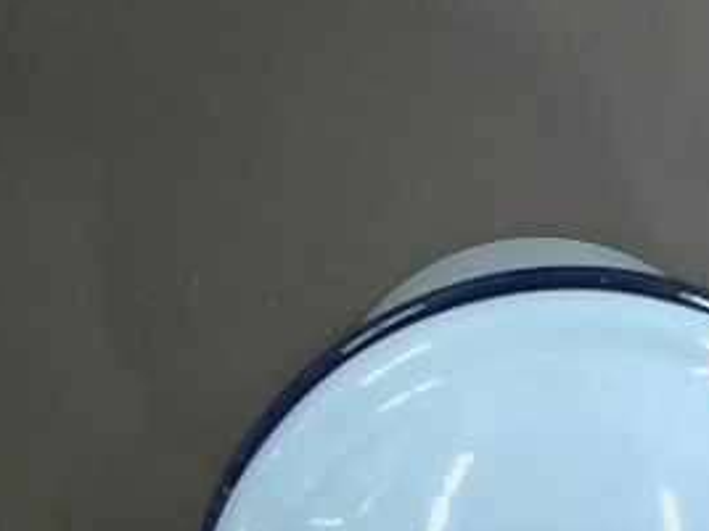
### what depth is the point at [318, 463] at
(in centimetres)
17

### Could you estimate how far the point at [588, 11] is from the camera in centimetres?
26

### the camera and the point at [451, 347] less than 32 cm apart?
yes

### how far between the point at [318, 463] and the point at [369, 519]
(in centimetres)
1

### Range to the point at [369, 519] in centimetres?
17

### Compared with the point at [186, 35], is the point at [588, 416] closer to the camera?
yes

